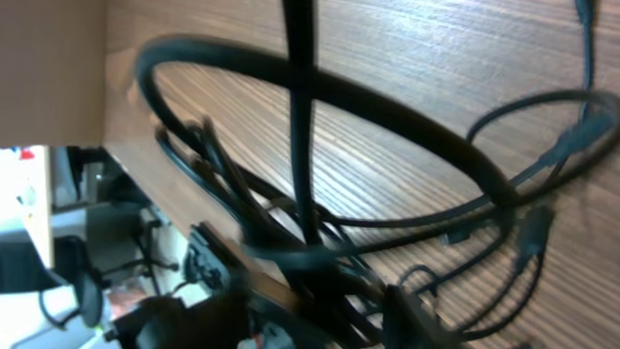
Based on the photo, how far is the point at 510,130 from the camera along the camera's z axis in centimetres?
23.9

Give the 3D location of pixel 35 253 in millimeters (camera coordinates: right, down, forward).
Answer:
(-1669, 479, 2257)

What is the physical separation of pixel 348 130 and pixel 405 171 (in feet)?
0.216

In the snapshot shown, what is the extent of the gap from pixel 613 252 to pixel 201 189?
1.520 ft

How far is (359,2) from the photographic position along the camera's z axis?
11.93 inches

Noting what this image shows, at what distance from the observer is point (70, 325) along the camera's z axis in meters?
2.599

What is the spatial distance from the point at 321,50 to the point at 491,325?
0.268 metres

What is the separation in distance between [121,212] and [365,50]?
8.460 ft

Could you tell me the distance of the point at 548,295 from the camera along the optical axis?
0.783 feet

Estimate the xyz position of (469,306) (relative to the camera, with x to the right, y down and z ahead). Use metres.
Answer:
(0.122, 0.101, 0.278)

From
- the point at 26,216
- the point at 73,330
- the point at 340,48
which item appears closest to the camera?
the point at 340,48

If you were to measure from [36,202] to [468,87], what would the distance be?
2239 millimetres

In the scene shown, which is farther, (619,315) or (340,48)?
(340,48)

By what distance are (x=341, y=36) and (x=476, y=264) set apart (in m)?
0.217

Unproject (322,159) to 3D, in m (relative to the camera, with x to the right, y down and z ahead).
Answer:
(0.012, -0.015, 0.358)

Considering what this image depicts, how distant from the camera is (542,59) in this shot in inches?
8.68

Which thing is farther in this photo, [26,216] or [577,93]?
[26,216]

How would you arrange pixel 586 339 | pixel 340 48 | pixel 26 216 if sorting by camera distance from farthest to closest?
pixel 26 216 → pixel 340 48 → pixel 586 339

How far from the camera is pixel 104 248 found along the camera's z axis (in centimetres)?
251.7

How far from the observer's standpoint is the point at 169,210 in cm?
61.4

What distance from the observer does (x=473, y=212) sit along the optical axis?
0.264m

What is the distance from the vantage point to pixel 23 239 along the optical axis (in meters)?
2.276

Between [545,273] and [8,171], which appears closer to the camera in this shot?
[545,273]
